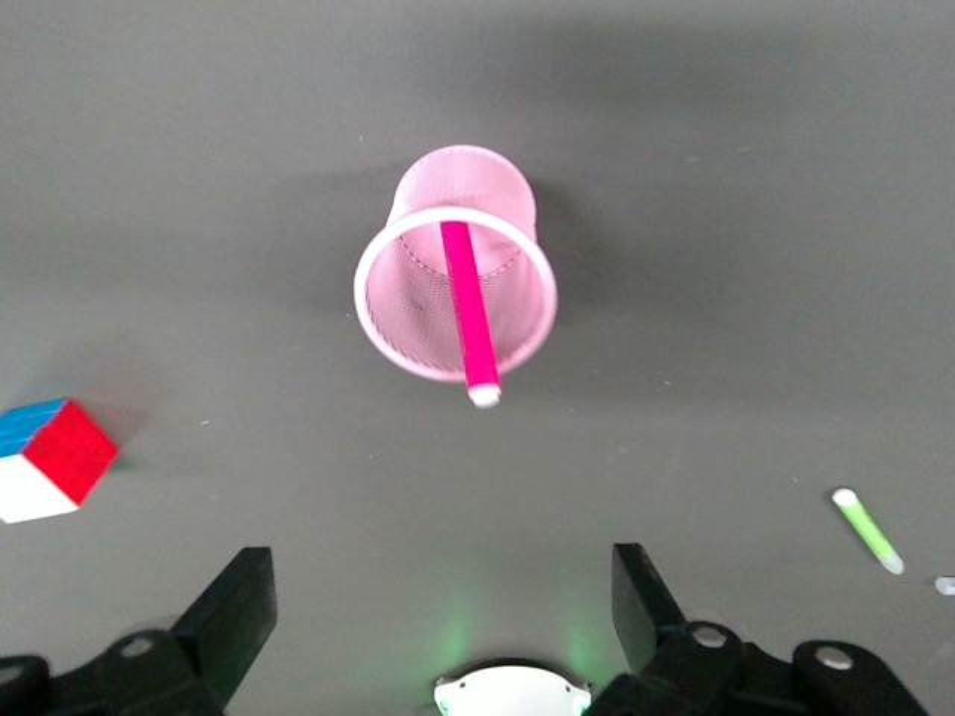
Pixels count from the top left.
Measured from the fingertips, the red-and-white block at pixel <57, 454> is 38.3 cm away.
In the wrist view, the vertical jog that puts the tool tip in line with the pink marker at pixel <479, 358> is 5.5 cm up.
Ignoring sideways offset, the pink marker at pixel <479, 358> is ahead of the fingertips along the approach axis by 11.2 cm.
The lateral offset of the pink marker at pixel <479, 358> from the gripper fingertips is 0.9 cm right.
